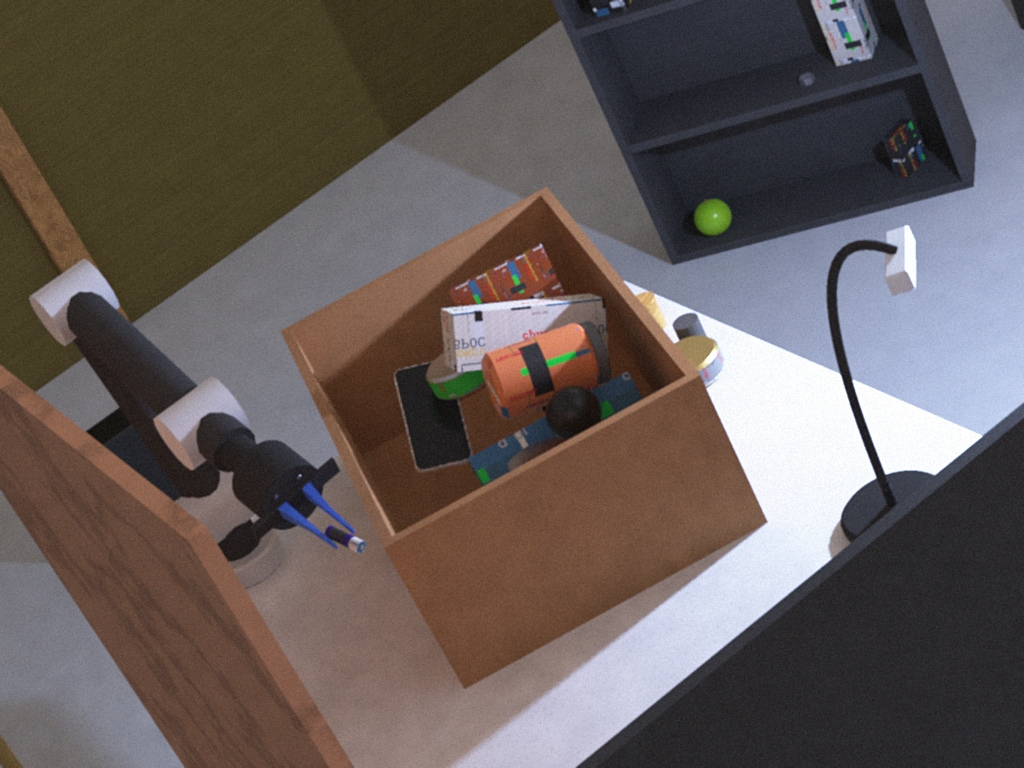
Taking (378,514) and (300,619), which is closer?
(378,514)

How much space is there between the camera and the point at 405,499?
320.2cm

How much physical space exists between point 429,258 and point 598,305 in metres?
0.315

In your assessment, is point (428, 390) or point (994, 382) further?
point (994, 382)

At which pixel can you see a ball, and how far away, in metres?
[572, 411], 2.875 metres

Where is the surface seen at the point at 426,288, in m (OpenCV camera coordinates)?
(-0.113, -0.126, 3.258)

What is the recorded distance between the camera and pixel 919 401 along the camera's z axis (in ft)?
13.741

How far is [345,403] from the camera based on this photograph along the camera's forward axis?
329.7cm

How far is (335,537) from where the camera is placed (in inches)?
106.26

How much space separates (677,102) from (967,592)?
7.592ft

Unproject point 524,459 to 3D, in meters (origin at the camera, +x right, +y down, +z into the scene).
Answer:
(0.015, 0.089, 2.912)

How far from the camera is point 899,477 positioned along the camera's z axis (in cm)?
278.3

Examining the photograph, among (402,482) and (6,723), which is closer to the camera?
(402,482)

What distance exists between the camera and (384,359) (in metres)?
3.285

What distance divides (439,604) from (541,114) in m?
3.059

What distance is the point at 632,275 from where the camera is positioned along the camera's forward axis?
493.1cm

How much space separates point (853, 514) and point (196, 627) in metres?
0.776

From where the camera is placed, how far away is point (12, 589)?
4.941 m

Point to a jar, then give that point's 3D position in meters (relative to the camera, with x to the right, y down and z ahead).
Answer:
(544, 367), at (0.039, -0.020, 2.923)
